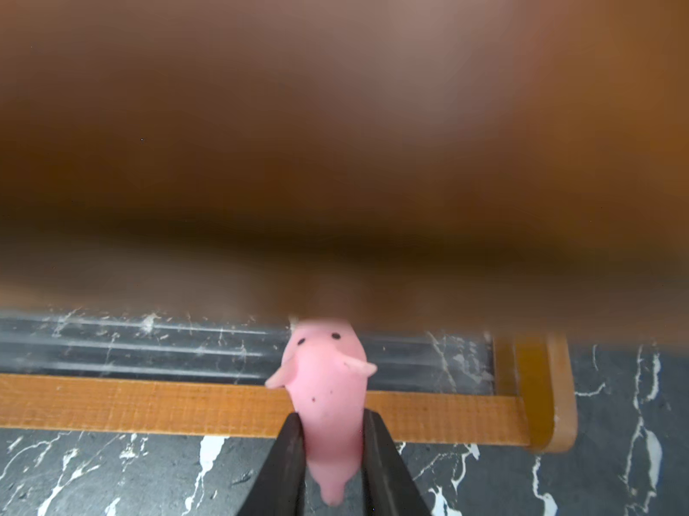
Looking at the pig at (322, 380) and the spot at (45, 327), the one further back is the spot at (45, 327).
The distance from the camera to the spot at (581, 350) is 18.2 centimetres.
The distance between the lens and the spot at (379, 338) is 16.5 centimetres.
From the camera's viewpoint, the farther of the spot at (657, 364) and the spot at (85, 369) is the spot at (657, 364).
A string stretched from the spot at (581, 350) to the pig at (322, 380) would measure 18.2 centimetres.
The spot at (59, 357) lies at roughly 14.4 centimetres from the camera.
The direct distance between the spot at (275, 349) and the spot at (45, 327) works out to 11.9 centimetres.
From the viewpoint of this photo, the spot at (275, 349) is 15.8 centimetres away.
